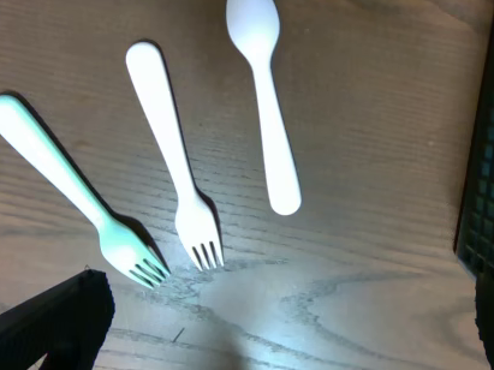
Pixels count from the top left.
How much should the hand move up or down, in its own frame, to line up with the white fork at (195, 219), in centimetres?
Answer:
down by 8.6 cm
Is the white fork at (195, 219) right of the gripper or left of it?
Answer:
left
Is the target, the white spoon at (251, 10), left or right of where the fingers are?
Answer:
left
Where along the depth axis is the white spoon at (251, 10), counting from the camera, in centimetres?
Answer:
25.2 cm
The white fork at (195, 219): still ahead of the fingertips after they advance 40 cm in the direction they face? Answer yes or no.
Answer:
no
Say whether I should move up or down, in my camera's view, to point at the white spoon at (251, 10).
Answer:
up
